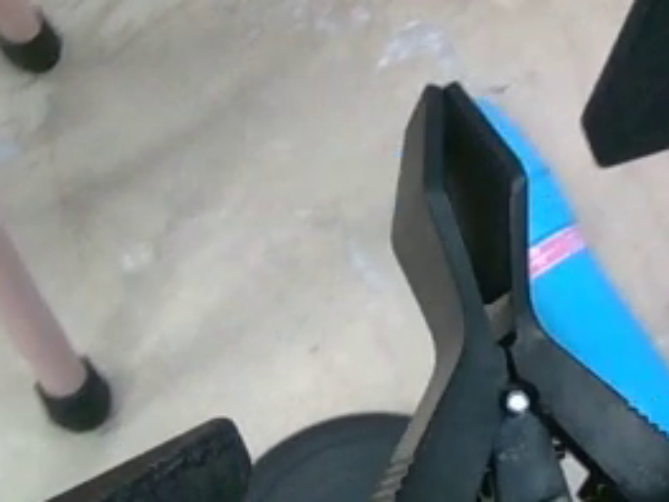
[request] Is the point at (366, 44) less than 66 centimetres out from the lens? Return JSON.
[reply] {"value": true}
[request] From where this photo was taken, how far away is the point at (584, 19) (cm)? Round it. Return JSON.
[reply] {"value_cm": 46}
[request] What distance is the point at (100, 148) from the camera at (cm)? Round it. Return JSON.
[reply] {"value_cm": 43}
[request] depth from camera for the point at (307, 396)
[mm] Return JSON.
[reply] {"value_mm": 394}
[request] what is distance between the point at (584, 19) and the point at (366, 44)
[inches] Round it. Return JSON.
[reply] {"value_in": 4}
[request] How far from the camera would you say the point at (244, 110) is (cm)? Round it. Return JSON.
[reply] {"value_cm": 44}
